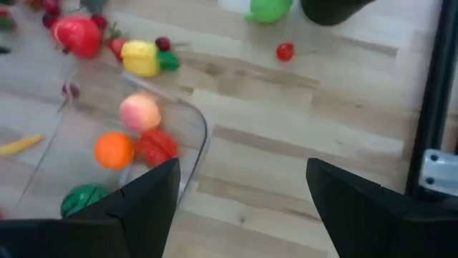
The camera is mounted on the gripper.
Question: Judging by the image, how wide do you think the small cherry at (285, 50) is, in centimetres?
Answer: roughly 2.6 cm

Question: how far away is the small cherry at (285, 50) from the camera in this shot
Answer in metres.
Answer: roughly 0.329 m

